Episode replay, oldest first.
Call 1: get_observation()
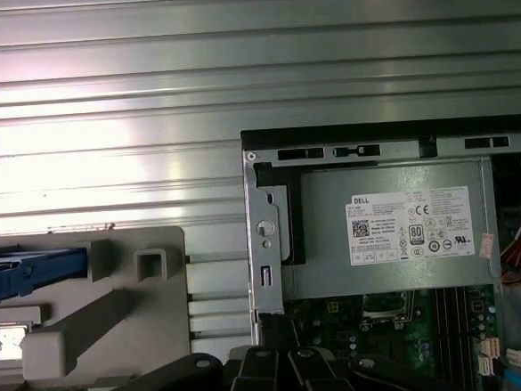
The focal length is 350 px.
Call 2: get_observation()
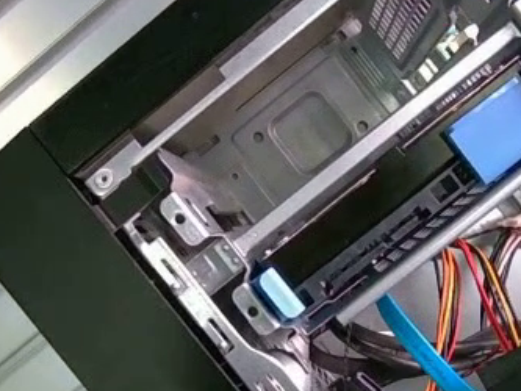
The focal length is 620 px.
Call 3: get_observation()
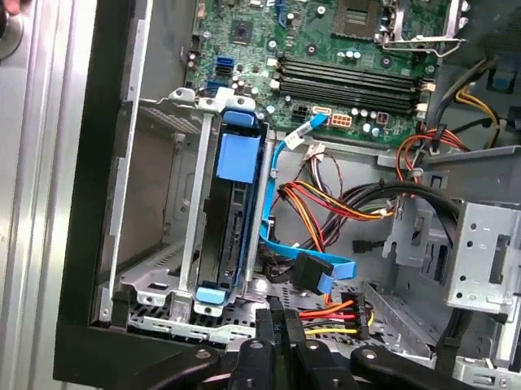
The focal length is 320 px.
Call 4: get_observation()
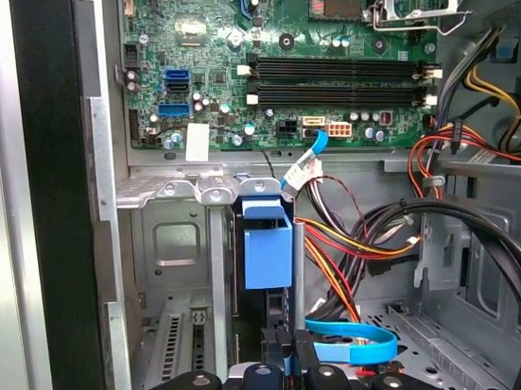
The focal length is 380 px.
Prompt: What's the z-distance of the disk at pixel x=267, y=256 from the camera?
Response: 15.9 cm.

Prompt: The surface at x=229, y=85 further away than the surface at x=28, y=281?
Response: Yes.

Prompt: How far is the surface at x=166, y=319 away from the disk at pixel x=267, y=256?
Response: 17.3 cm.

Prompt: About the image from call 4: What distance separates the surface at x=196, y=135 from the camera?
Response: 22.9 cm.

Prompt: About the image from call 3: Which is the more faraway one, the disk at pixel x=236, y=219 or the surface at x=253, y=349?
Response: The disk at pixel x=236, y=219.

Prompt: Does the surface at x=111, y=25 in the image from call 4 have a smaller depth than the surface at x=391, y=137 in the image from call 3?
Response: Yes.

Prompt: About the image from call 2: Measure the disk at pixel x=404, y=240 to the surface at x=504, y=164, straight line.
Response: 3.8 cm.

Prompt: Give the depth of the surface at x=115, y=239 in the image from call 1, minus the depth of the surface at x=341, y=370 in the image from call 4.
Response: 24.9 cm.

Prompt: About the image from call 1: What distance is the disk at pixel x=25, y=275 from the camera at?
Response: 23.3 cm.

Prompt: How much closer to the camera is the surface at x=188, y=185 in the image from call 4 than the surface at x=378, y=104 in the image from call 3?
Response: 16.5 cm.

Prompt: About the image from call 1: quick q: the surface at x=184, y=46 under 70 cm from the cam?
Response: Yes.

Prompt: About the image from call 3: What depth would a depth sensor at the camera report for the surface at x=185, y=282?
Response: 19.5 cm.

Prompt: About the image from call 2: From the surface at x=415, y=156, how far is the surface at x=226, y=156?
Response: 16.9 cm.

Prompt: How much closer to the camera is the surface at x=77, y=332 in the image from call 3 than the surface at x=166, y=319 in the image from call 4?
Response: 11.6 cm.

